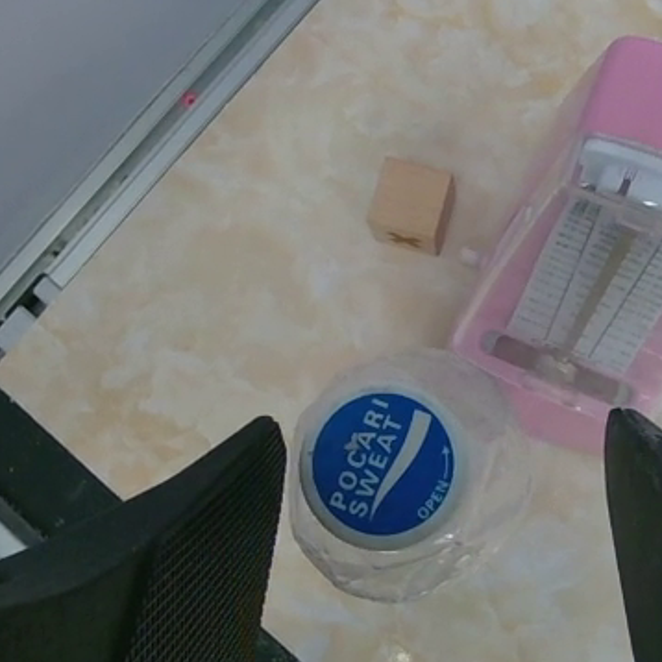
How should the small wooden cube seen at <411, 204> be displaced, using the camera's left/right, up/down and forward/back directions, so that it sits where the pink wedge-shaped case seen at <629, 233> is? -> 54mm to the right, 31mm down, 162mm back
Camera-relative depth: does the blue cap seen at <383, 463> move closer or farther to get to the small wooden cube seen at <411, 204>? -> farther
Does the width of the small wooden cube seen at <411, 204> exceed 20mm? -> yep
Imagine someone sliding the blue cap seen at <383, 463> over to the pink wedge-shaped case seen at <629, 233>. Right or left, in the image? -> right
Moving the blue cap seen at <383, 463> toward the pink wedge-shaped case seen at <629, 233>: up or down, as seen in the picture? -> up
